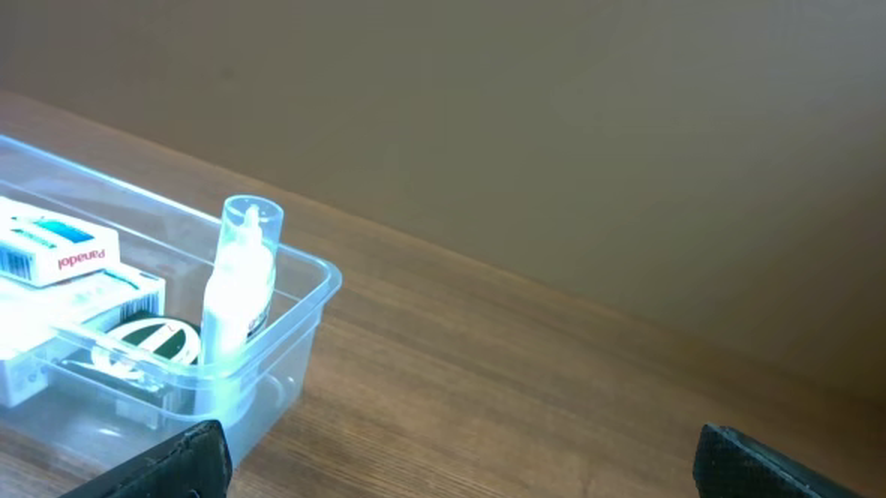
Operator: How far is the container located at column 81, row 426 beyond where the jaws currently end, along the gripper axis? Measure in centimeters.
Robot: Roughly 13.8 cm
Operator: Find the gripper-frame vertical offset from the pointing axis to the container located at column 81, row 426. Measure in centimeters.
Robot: 12.4 cm down
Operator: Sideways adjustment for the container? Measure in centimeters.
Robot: 22.4 cm to the left
